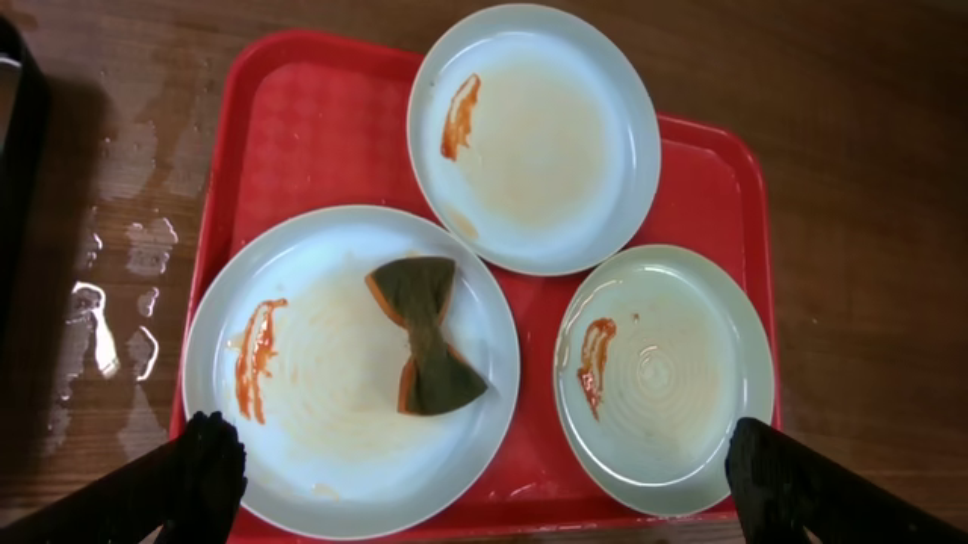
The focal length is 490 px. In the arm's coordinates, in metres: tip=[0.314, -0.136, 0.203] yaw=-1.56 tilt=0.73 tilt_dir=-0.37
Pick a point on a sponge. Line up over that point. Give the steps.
Sponge: pixel (421, 336)
Spot straight below the gripper: (371, 399)
Error right in the picture: about 0.023 m
Error up in the picture: about 0.037 m
Picture right, in the arm's axes = (cos(yaw), sin(yaw)) = (cos(-1.56), sin(-1.56)) = (0.011, -1.000)
Picture up, in the arm's axes = (-sin(yaw), cos(yaw)) = (1.000, 0.011)
Move = error right * picture right + error up * picture up = 0.023 * (0.011, -1.000) + 0.037 * (1.000, 0.011) = (0.037, -0.023) m
New position = tip + move = (0.314, -0.136) + (0.037, -0.023) = (0.351, -0.159) m
Length of the move = sqrt(0.037^2 + (-0.023)^2) = 0.044 m
Already lined up (within 0.02 m)? 0.044 >= 0.02, so no
